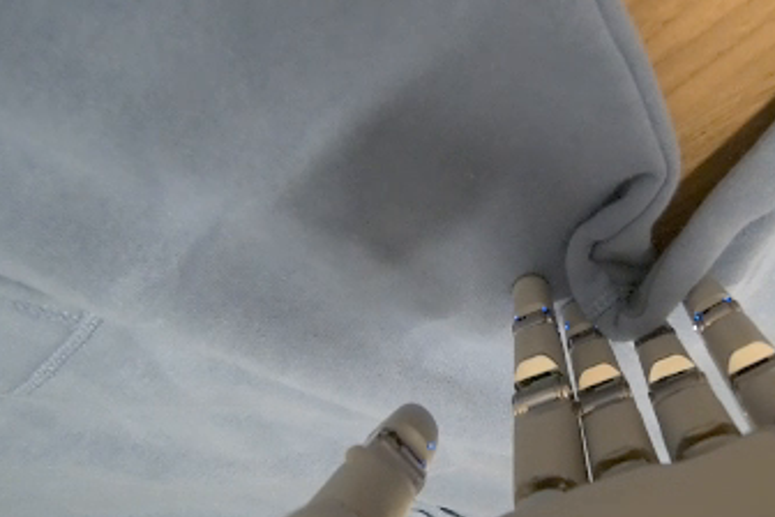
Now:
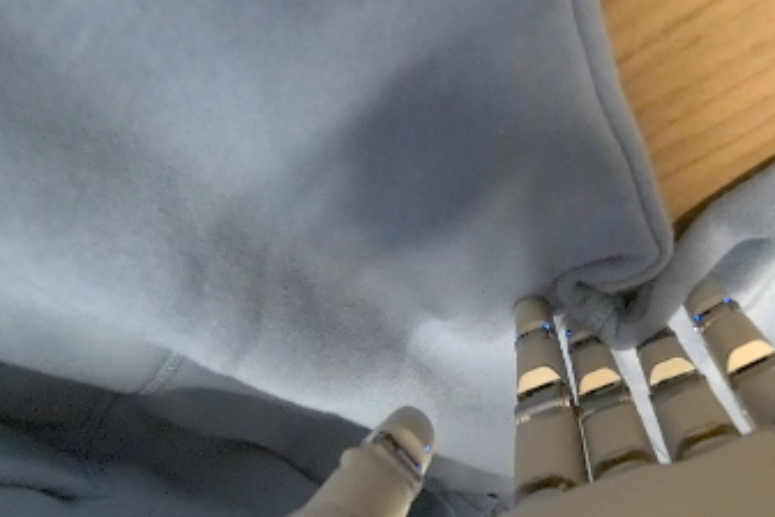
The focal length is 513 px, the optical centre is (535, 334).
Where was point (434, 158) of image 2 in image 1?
[412, 74]
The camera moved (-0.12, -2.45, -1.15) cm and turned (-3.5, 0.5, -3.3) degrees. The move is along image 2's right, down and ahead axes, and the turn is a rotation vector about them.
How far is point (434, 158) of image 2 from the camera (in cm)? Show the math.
Match in image 1: (412, 74)
Lens distortion: small, but non-square pixels can throw off triangulation
Depth by eye ≈ 12.8 cm
